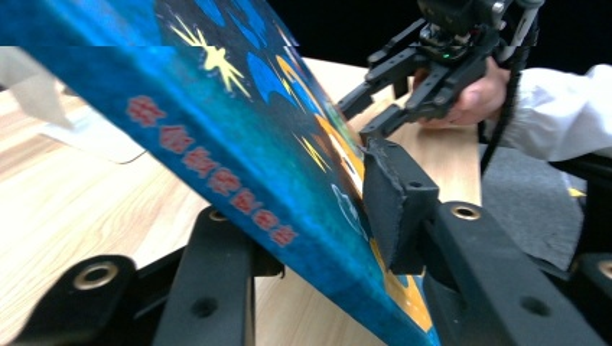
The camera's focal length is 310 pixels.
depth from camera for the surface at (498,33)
0.258 m

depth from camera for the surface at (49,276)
0.214 m

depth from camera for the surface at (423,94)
0.252 m

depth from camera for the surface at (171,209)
0.265 m

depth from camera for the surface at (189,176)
0.054 m

